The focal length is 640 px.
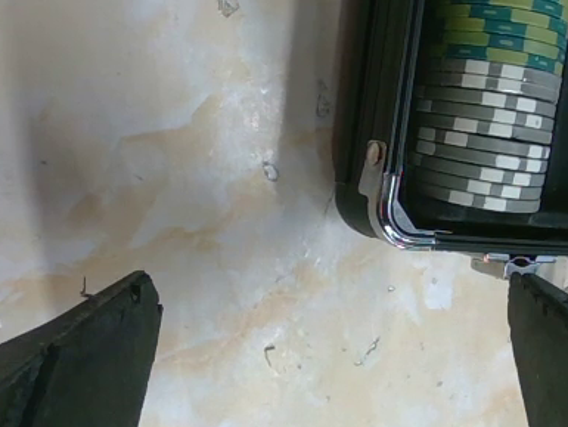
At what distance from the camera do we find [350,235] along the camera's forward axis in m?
0.196

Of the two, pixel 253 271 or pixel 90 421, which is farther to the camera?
pixel 253 271

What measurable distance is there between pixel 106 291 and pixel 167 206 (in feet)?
0.144

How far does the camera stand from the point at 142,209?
6.69 inches

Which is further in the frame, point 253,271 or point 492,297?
point 492,297

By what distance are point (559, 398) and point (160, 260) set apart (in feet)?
0.347

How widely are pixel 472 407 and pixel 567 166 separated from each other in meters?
0.093

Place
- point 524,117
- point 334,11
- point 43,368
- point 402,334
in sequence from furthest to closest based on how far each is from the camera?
point 402,334 > point 334,11 > point 524,117 > point 43,368

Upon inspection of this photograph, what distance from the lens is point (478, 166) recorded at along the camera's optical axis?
0.155m

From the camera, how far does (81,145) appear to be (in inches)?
6.35

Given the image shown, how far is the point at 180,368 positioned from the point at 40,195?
61 millimetres

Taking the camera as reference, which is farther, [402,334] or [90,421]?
[402,334]

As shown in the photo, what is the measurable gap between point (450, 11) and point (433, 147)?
0.112ft

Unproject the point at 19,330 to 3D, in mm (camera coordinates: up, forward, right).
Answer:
(-29, 163, -65)

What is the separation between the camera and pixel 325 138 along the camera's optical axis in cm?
18.7

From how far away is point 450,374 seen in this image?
222 mm

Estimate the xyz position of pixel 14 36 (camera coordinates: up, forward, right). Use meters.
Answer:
(0.041, 0.151, -0.062)

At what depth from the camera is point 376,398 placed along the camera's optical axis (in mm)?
211

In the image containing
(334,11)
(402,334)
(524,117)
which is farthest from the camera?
(402,334)

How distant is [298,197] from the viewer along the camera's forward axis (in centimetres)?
18.7

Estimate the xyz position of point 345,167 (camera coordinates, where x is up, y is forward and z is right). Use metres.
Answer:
(0.013, 0.179, 0.018)

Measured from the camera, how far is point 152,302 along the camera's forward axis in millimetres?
147
